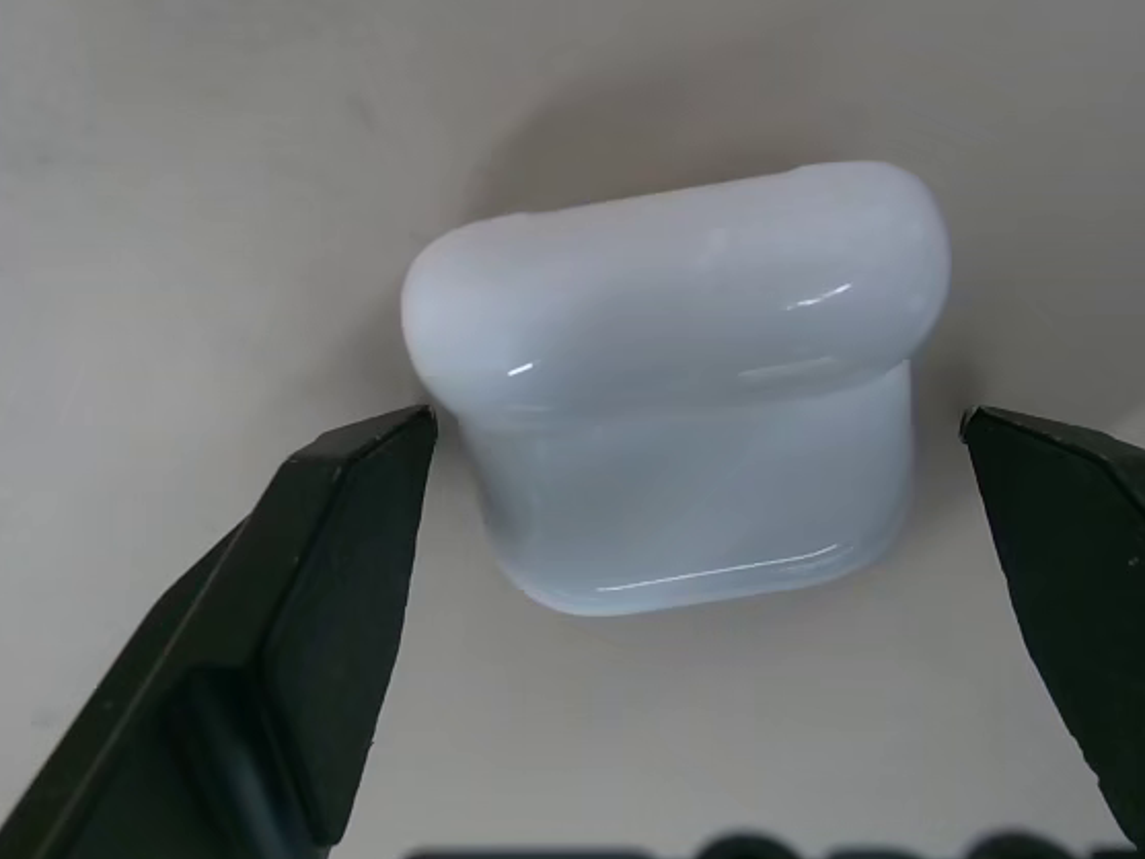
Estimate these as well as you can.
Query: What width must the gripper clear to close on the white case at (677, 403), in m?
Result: 0.047 m, roughly.
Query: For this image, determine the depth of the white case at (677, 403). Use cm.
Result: Its depth is about 8.0 cm.
